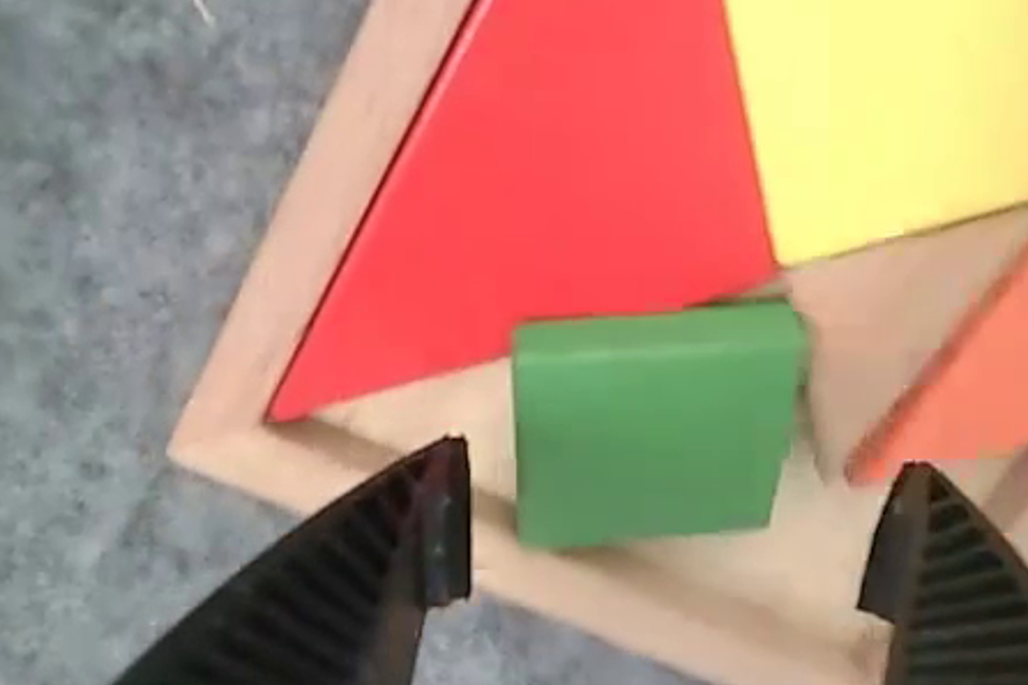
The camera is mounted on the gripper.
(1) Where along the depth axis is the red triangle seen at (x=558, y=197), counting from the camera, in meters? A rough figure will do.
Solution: 0.13 m
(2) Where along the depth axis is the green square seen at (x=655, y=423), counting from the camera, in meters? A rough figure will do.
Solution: 0.14 m
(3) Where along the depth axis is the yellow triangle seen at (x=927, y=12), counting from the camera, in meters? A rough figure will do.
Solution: 0.12 m
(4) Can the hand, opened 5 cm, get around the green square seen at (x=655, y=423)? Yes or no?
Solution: yes
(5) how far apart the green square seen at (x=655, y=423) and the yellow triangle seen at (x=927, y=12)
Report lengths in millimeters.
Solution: 60 mm
